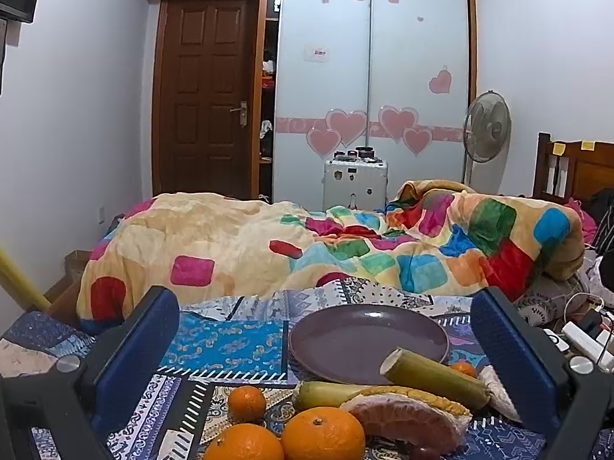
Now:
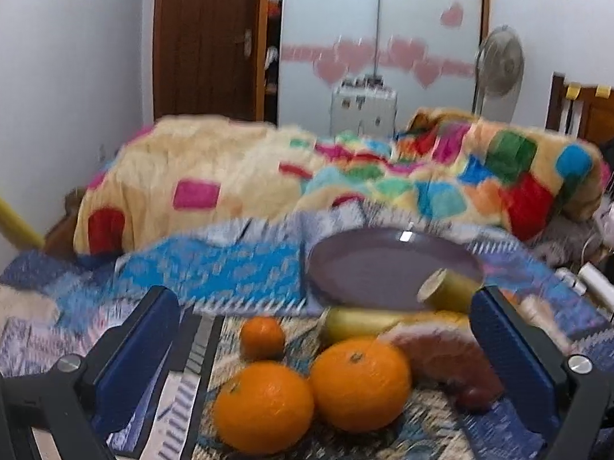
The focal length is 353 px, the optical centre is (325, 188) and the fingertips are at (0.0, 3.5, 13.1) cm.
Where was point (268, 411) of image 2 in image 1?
out of view
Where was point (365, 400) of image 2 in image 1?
[323, 455]
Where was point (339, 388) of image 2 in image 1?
[304, 445]
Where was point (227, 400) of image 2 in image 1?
[214, 451]
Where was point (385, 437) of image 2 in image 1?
out of view
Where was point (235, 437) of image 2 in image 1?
out of view
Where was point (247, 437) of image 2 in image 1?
out of view
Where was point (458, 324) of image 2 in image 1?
[409, 394]
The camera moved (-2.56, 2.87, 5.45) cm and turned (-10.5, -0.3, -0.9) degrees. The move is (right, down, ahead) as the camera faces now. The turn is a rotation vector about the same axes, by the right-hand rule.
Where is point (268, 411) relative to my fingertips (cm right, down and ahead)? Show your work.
Same point in image 1: out of view, so can't triangulate
Depth ≈ 16.1 cm
Right of the camera ≈ -3.0 cm
Down from the camera ≈ 12.1 cm
From the fingertips = (right, down, depth) - fingertips = (-3.0, 12.1, 16.1) - (0.0, 3.5, 13.1) = (-3.0, 8.6, 3.0) cm
Between the fingers? no
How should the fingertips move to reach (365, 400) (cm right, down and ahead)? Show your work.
Same point in image 1: (323, 455)
Lens distortion: too large to triangulate
Depth ≈ 17.7 cm
Right of the camera ≈ 2.4 cm
Down from the camera ≈ 12.3 cm
From the fingertips = (right, down, depth) - fingertips = (2.4, 12.3, 17.7) - (0.0, 3.5, 13.1) = (2.4, 8.8, 4.6) cm
Between the fingers? no
